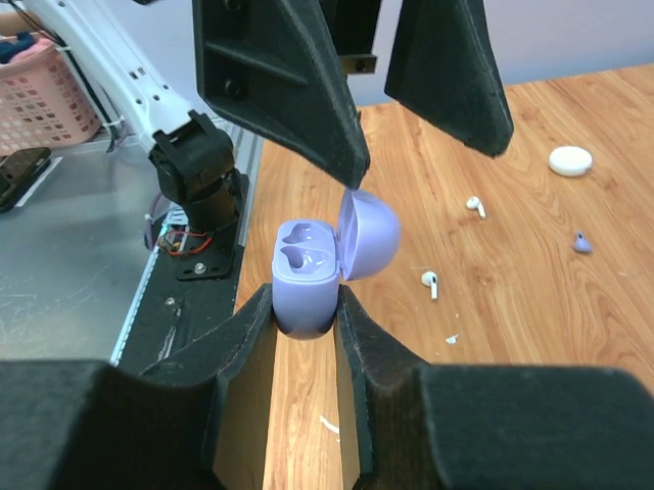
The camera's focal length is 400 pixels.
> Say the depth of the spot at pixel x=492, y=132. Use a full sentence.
From the lens, the spot at pixel x=492, y=132 is about 152 mm away.
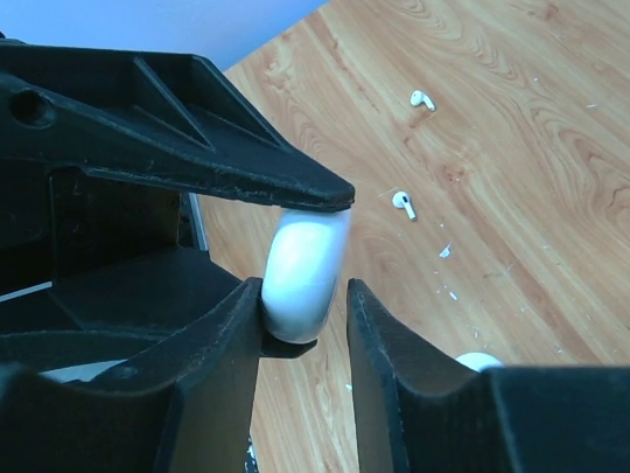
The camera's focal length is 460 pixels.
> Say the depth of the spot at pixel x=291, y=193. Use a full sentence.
From the lens, the spot at pixel x=291, y=193 is about 118 mm away.
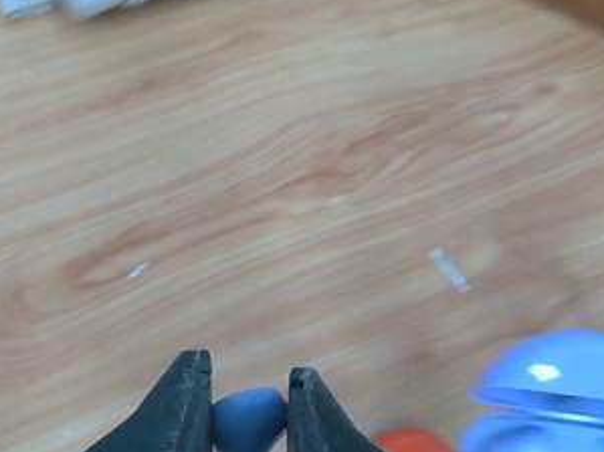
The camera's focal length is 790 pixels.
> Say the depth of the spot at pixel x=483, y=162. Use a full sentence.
From the lens, the spot at pixel x=483, y=162 is about 437 mm away.
